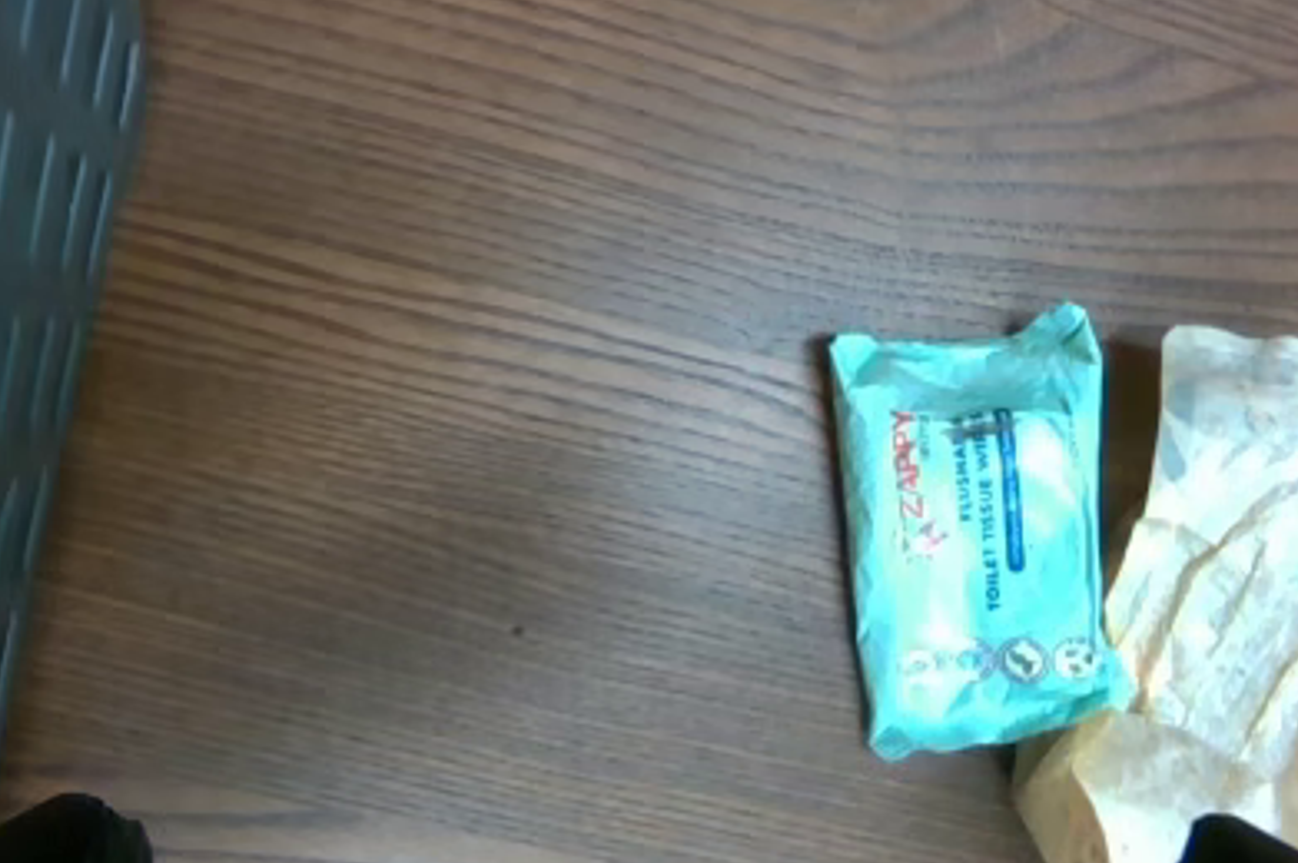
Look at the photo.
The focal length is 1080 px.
After turning this image 90 degrees to the right, is the teal packet at pixel (964,416) in the bottom or top half?
[A] top
[B] bottom
[B]

Compared with the spot now at the image centre, does the teal packet at pixel (964,416) slip out of the picture earlier or later when the camera turns right?
[A] earlier
[B] later
[B]

